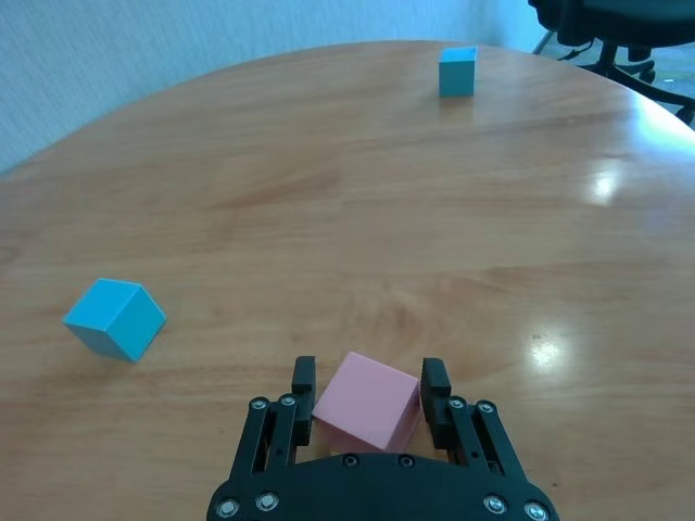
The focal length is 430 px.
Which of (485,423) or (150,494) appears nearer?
(485,423)

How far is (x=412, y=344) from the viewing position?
20.5 cm

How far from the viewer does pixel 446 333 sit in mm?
206

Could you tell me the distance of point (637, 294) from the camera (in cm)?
20.3

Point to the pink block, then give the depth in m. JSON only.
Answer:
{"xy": [368, 401], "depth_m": 0.157}

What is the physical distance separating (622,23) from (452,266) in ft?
4.88

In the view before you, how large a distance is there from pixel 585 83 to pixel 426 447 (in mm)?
332

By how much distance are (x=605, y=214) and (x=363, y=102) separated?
23.4cm

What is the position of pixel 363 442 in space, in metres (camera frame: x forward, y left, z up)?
(0.147, -0.007, -0.062)

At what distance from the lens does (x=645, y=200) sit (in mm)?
245

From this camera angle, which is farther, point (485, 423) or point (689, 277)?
point (689, 277)

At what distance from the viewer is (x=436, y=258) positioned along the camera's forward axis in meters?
0.24

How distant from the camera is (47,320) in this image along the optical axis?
10.24 inches

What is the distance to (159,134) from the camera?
42.2 centimetres

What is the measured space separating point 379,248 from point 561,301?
0.10m

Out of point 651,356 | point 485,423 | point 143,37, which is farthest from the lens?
point 143,37

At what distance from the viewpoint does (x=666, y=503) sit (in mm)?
144

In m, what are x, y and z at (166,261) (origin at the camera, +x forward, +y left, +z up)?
(0.281, 0.116, 0.003)
